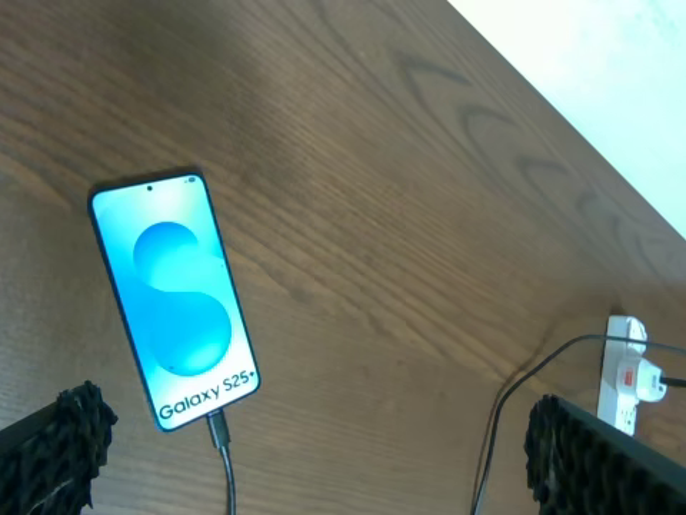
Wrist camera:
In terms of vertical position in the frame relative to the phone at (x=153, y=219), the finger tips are further down.
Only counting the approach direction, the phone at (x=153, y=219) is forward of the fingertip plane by 205 mm.
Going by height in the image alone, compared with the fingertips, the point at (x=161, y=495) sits lower.
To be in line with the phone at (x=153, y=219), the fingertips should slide 104 mm to the left.
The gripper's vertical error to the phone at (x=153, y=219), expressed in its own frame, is 36 mm down.
